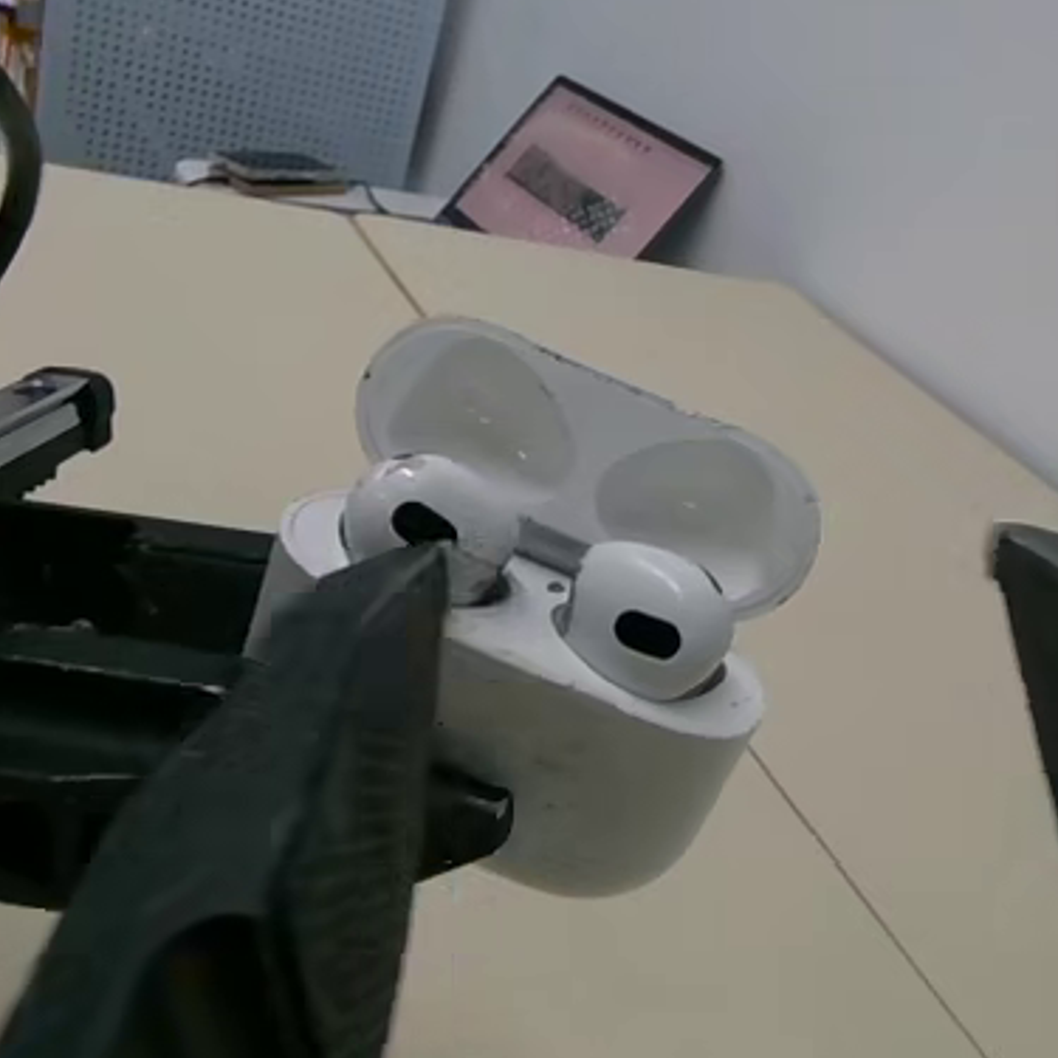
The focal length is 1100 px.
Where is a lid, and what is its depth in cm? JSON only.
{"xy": [605, 464], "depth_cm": 12.8}
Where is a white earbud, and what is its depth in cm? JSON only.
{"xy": [678, 627], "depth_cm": 11.7}
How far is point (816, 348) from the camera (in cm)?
85.3
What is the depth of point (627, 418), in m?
0.126
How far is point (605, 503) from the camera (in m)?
0.128
